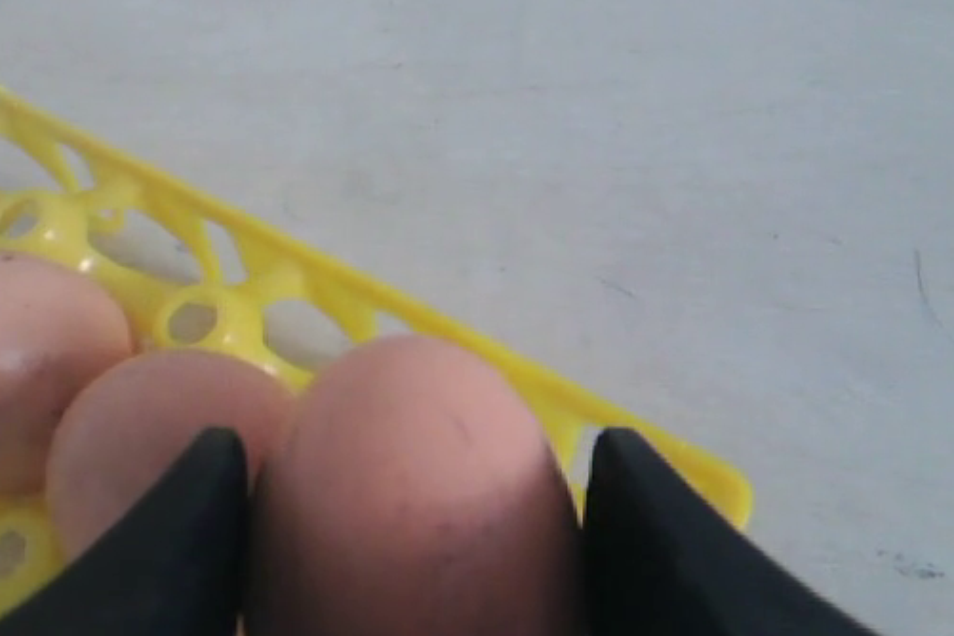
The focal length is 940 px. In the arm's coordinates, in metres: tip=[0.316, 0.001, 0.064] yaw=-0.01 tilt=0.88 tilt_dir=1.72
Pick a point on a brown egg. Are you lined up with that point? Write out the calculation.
Brown egg: at (414, 610)
Going straight down, the gripper lands at: (420, 494)
Gap right in the picture: about 0.002 m
Gap up in the picture: about -0.016 m
Picture right, in the arm's axes = (cos(yaw), sin(yaw)) = (cos(-0.01), sin(-0.01)) = (1.000, -0.010)
Picture up, in the arm's axes = (-sin(yaw), cos(yaw)) = (0.010, 1.000)
Move = gap right * picture right + gap up * picture up = 0.002 * (1.000, -0.010) + (-0.016) * (0.010, 1.000) = (0.002, -0.016) m
New position = tip + move = (0.316, 0.001) + (0.002, -0.016) = (0.318, -0.015) m
Length of the move = sqrt(0.002^2 + (-0.016)^2) = 0.016 m
Lined up (within 0.02 m)? 0.016 < 0.02, so yes
